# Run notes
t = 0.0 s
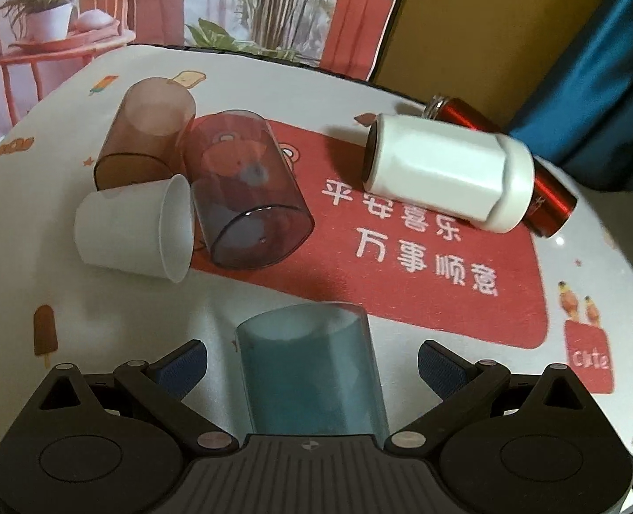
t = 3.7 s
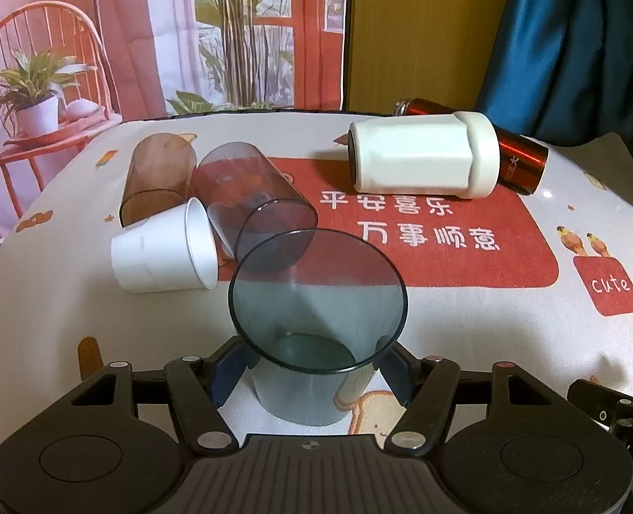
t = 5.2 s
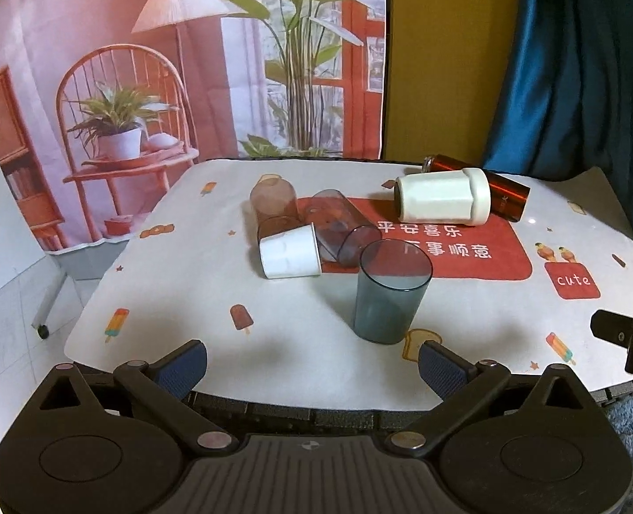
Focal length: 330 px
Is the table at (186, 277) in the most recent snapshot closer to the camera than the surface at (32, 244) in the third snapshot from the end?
no
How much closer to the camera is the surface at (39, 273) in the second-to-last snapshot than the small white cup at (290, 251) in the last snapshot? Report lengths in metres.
0.137 meters
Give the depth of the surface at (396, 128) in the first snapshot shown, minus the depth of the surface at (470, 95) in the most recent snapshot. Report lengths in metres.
-0.367 meters
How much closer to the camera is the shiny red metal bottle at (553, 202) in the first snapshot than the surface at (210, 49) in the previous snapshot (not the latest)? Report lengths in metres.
0.259 meters
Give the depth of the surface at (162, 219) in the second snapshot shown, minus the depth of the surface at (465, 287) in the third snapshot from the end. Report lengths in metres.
-0.053 meters
